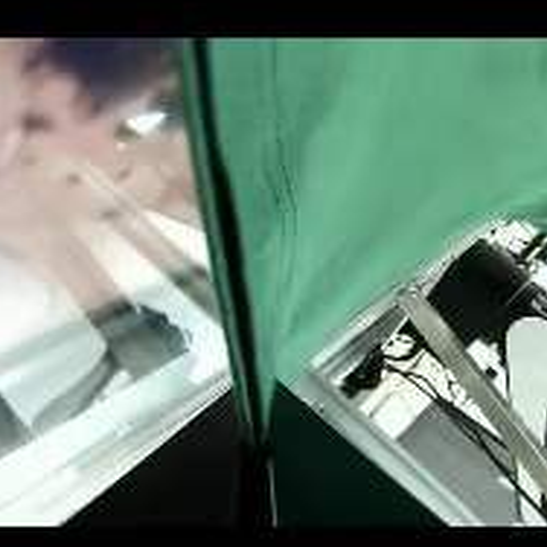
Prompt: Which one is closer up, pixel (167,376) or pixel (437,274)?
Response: Going with pixel (167,376).

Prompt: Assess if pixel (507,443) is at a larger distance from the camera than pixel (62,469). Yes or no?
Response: yes

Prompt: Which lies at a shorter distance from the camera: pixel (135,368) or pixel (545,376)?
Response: Looks like pixel (135,368).

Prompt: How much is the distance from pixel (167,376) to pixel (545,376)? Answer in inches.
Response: About 18.8 inches, straight-line.

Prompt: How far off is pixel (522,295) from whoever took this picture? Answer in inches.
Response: Roughly 29.1 inches from the viewpoint.

